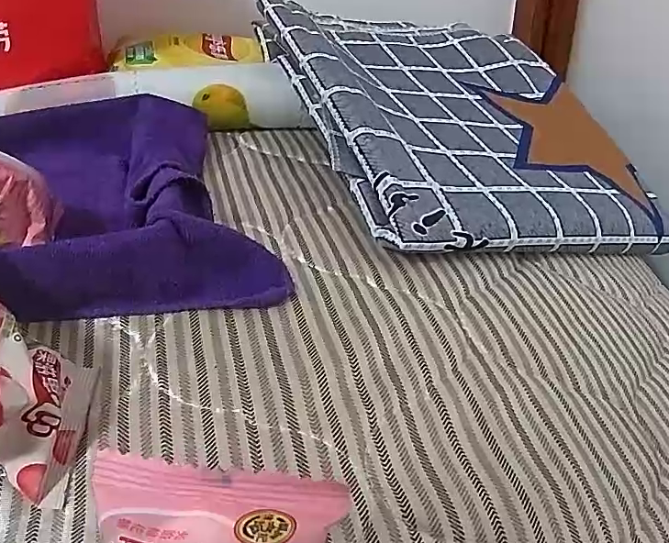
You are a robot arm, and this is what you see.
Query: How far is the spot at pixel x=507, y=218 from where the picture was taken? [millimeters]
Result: approx. 320 mm
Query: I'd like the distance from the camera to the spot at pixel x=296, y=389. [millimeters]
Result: approx. 219 mm
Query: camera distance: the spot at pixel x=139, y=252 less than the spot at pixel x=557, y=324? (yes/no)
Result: yes
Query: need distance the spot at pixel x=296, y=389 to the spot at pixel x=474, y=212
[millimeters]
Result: approx. 158 mm
